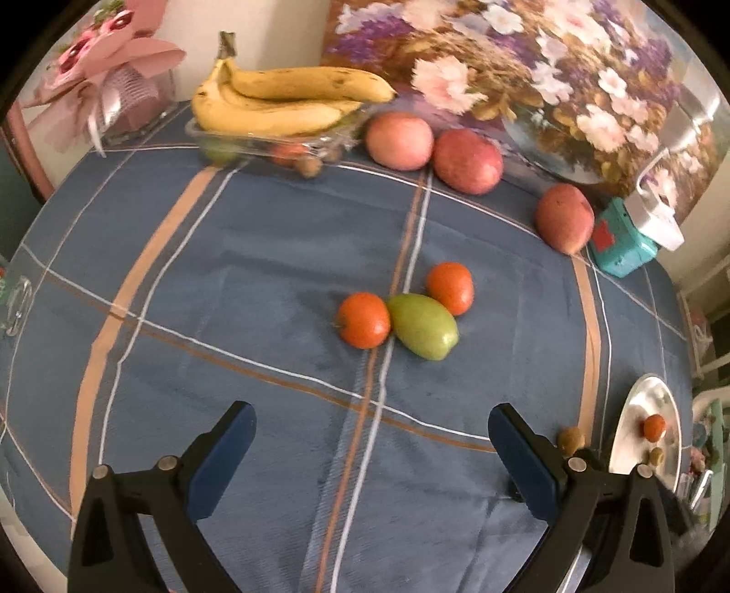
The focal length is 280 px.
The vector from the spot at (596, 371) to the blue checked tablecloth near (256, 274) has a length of 32.8 centimeters.
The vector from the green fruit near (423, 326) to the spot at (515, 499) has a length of 15.7 centimeters.
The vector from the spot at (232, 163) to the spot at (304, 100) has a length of 10.1 centimeters.
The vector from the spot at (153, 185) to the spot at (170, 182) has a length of 2.6 centimeters.
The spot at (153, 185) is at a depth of 22.9 centimeters.
